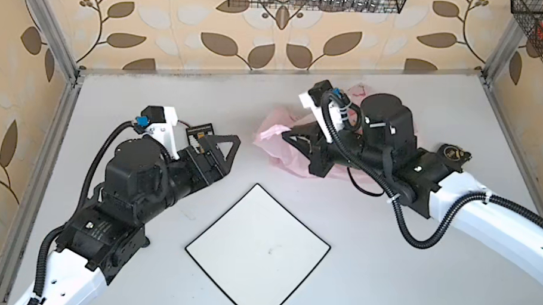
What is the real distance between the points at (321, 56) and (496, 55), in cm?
47.5
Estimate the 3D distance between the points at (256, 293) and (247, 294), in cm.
1.7
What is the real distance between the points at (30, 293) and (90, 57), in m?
0.874
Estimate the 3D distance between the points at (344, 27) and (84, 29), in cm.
68.5
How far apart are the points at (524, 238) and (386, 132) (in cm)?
20.1
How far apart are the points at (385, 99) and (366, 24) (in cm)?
56.5
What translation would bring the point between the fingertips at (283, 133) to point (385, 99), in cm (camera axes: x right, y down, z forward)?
13.7, -5.4, -14.5
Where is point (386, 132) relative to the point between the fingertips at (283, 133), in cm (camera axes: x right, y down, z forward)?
13.2, -0.8, -16.9
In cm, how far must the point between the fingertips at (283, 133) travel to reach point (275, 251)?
27.5
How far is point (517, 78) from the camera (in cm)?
116.9
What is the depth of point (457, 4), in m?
1.092
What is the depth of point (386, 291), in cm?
84.8
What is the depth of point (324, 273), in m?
0.879
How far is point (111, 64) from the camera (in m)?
1.259
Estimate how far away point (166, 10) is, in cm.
111.0
